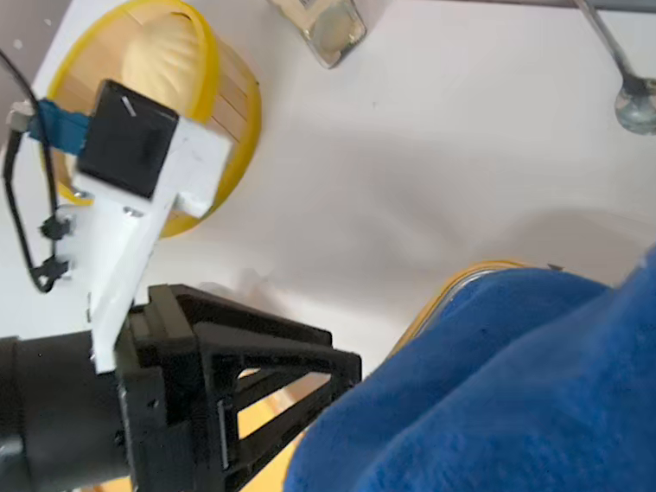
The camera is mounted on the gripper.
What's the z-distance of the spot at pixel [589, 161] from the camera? 0.350 m
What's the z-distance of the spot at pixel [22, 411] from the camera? 0.204 m
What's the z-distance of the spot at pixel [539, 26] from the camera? 0.398 m
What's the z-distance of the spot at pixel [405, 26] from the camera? 0.447 m
